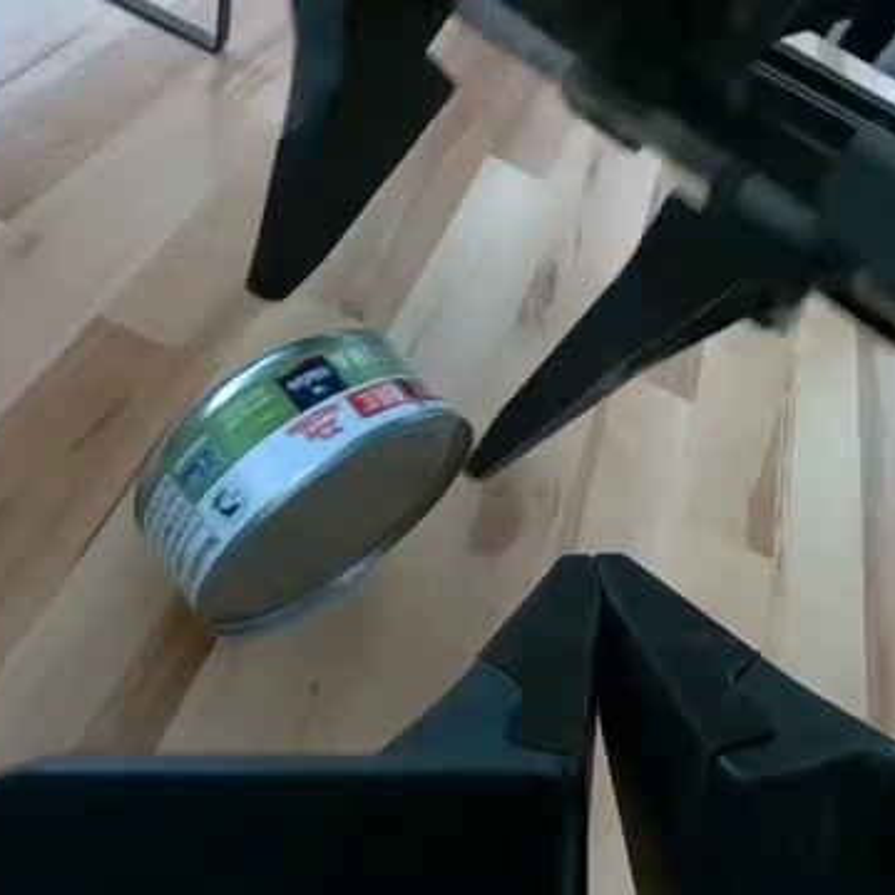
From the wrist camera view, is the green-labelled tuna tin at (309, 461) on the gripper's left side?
Yes.
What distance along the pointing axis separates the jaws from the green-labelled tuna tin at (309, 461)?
2.7in.
